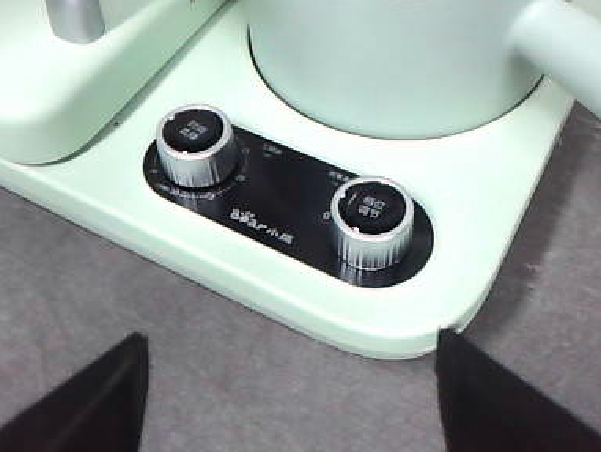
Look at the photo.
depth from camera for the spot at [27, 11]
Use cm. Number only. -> 32.9
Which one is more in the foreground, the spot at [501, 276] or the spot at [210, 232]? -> spot at [210, 232]
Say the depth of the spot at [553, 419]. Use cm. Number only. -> 9.1
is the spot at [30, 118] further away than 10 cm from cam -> yes
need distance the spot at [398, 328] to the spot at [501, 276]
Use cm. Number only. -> 9.6
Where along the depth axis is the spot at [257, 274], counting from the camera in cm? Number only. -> 28.5
